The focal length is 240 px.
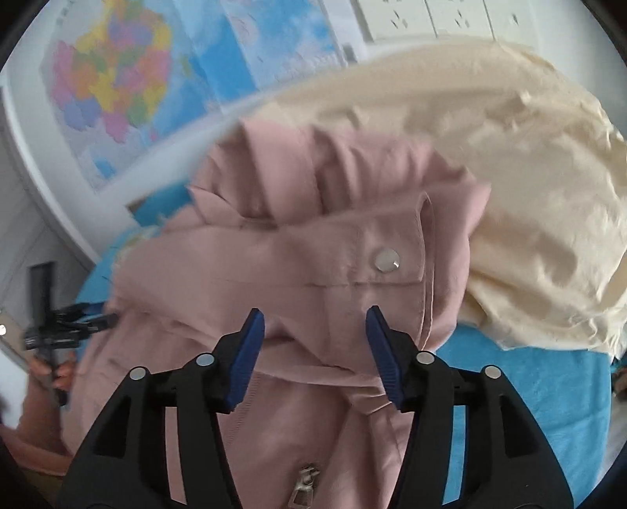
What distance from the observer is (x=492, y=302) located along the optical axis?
127mm

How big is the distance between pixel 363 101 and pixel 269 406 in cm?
30.5

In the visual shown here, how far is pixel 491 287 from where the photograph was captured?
5.03 inches

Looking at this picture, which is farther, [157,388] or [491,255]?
[491,255]

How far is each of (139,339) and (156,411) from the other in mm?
215

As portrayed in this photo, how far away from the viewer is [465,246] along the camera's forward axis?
0.121m

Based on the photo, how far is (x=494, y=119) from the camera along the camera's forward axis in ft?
0.511

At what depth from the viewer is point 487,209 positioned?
0.130m

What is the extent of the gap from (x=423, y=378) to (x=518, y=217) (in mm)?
127

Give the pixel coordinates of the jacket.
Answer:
[313,250]

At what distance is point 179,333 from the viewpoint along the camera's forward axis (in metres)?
0.203

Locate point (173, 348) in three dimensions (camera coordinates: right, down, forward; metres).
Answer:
(-0.137, 0.088, 0.196)

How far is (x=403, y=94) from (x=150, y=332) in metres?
0.376

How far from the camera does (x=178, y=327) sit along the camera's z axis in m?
0.204

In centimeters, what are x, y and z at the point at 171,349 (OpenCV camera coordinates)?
(-13.9, 8.9, 19.5)

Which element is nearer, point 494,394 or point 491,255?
point 494,394

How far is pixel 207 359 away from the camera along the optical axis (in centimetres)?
7.2

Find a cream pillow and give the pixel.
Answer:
[509,165]

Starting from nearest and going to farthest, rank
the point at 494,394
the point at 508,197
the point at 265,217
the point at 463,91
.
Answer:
1. the point at 494,394
2. the point at 508,197
3. the point at 463,91
4. the point at 265,217
